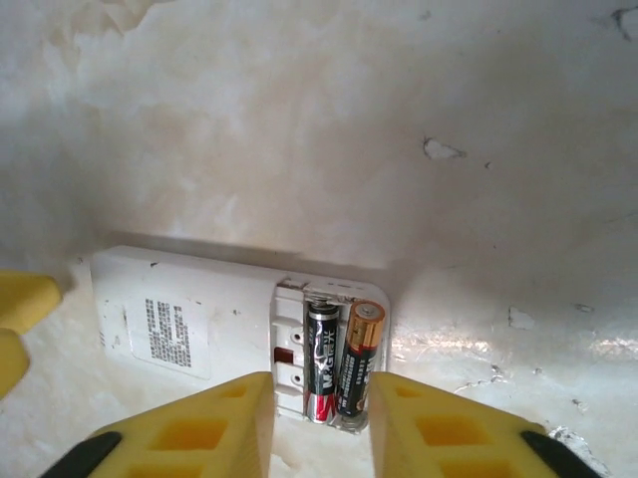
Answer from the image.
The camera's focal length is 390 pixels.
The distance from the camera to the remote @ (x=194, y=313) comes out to 14.3 centimeters.
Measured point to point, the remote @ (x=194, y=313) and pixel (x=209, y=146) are 6.2 centimeters apart.
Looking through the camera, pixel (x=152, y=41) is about 14.8 centimeters away.
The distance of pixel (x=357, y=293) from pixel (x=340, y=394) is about 3.4 centimeters.
